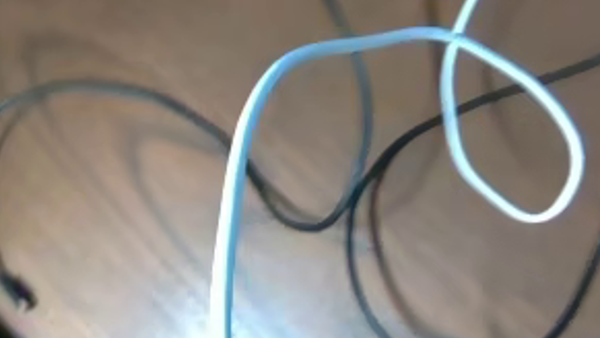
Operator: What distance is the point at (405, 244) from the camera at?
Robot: 0.385 m.
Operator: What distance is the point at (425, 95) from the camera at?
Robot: 0.398 m.
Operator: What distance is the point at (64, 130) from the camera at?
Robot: 0.460 m.
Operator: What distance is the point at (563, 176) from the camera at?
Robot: 0.371 m.
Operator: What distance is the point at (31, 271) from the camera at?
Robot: 0.447 m.
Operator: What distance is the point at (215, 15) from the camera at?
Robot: 0.443 m.
